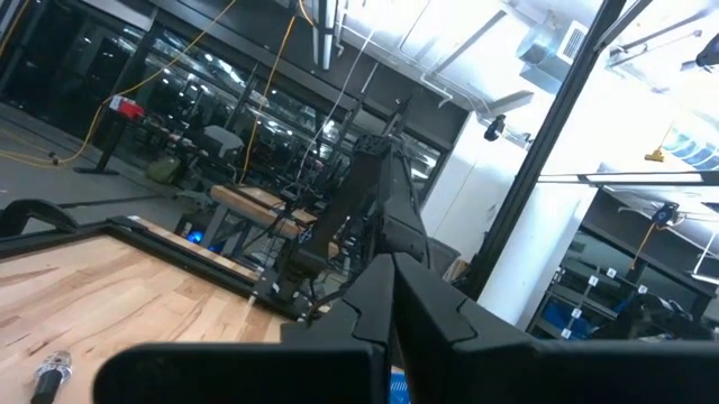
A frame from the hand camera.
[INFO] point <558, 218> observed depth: 4.469m
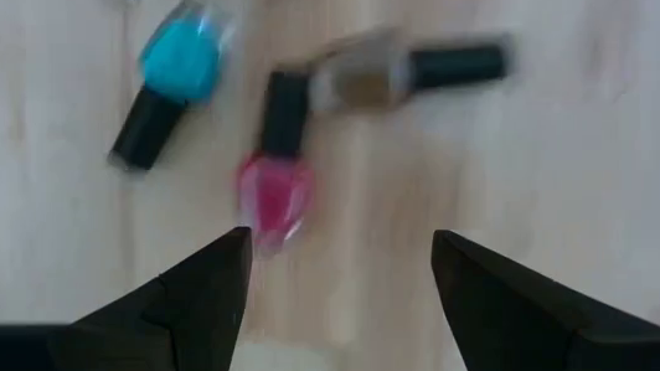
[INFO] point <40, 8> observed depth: 0.141m
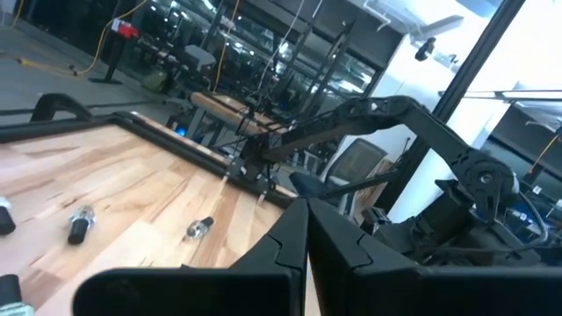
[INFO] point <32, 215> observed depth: 0.329m
